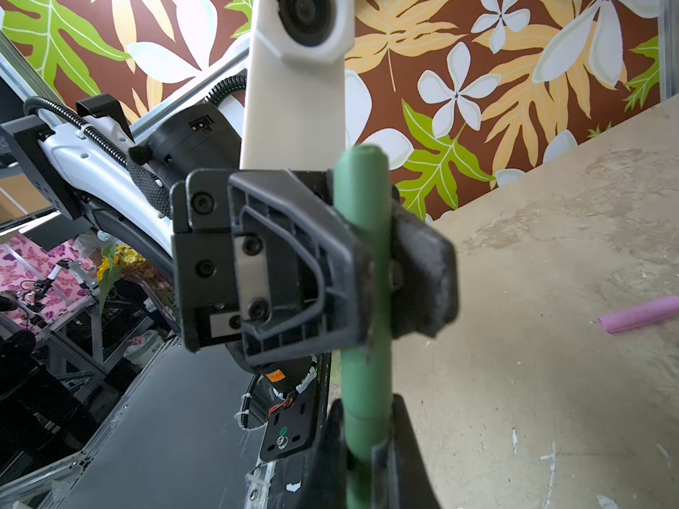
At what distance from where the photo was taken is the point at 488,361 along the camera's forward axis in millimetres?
287

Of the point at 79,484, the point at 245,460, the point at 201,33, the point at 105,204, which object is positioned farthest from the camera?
the point at 79,484

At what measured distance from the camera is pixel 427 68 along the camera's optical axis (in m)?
0.505

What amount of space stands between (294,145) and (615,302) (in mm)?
327

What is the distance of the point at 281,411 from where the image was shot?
0.381m

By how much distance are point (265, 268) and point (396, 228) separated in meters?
0.058

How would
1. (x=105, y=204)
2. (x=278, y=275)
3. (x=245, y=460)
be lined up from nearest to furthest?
(x=278, y=275) → (x=105, y=204) → (x=245, y=460)

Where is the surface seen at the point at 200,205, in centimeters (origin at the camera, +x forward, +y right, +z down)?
(10.7, -5.0, -1.6)

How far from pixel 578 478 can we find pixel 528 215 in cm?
34.1

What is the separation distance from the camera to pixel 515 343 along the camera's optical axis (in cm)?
28.4

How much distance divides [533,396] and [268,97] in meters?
0.292

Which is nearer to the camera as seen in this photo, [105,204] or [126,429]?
[105,204]

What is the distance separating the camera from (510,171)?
0.577 m

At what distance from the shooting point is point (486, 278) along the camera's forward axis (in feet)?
1.228

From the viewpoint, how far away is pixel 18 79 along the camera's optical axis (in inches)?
20.23

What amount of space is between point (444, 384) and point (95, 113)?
42.9cm

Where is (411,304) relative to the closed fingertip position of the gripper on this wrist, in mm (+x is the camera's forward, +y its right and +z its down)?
(-35, 10, -40)

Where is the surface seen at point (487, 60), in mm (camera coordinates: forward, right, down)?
(496, 267, -328)

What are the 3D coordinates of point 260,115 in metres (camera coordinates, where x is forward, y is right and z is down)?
(0.122, -0.033, -0.054)

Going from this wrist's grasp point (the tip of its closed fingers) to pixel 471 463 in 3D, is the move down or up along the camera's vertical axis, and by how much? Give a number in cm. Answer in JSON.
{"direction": "down", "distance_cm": 11.1}

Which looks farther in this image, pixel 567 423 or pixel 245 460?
pixel 245 460

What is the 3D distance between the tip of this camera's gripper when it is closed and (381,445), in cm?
2.5

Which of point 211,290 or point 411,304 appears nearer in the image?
point 411,304

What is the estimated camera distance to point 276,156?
0.129 meters

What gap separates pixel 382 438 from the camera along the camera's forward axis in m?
0.071

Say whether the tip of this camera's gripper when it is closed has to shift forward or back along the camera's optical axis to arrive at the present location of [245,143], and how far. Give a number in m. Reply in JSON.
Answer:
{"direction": "forward", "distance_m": 0.031}
